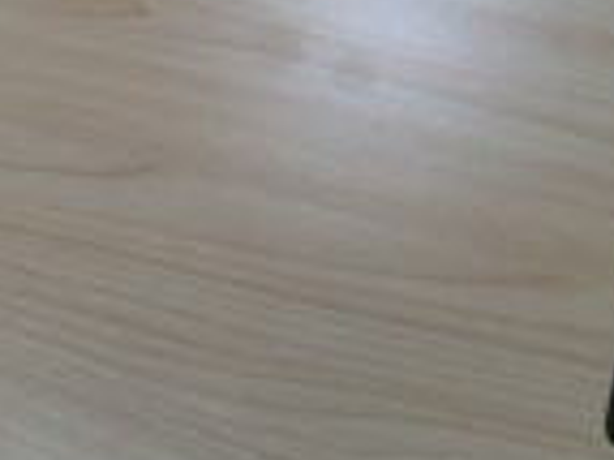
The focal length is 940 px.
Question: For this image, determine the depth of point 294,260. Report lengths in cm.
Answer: 25.1cm

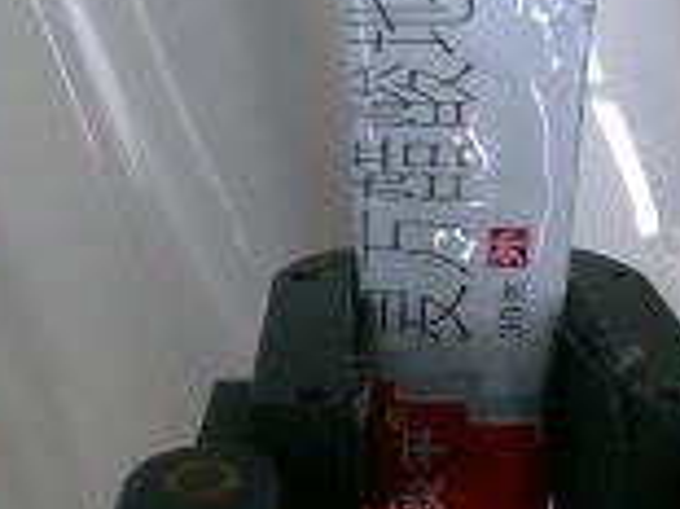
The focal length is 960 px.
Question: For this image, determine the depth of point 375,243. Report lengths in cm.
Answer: 8.9cm

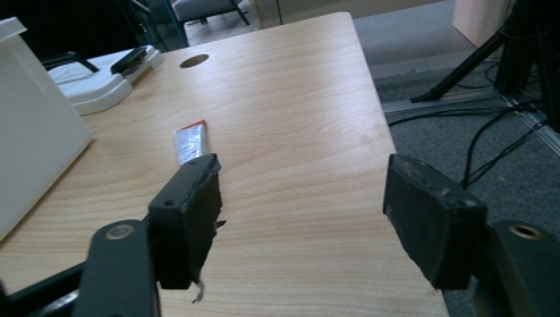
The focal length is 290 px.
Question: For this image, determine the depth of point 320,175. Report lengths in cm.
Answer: 19.6cm

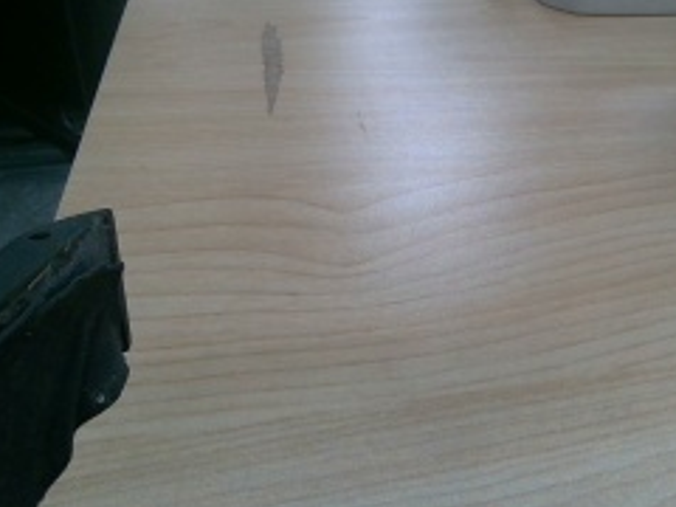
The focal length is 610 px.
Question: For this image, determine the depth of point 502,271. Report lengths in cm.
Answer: 17.7cm

